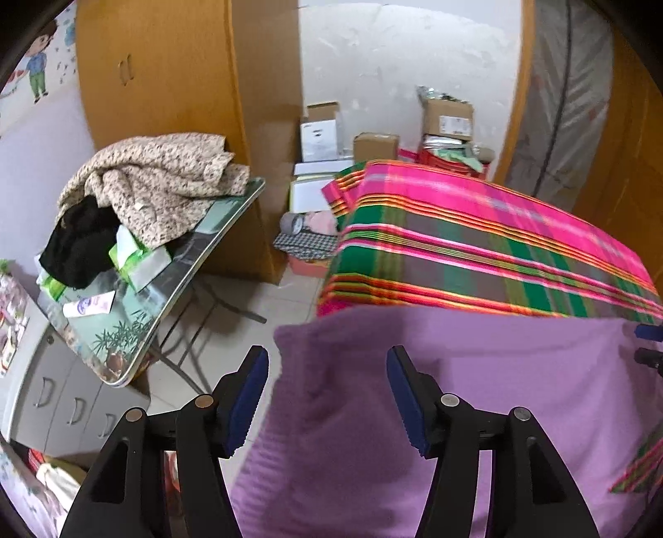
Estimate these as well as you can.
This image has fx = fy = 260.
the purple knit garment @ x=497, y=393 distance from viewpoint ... 14.3cm
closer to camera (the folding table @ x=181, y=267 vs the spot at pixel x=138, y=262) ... the spot at pixel x=138, y=262
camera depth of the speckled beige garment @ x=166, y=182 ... 43.8cm
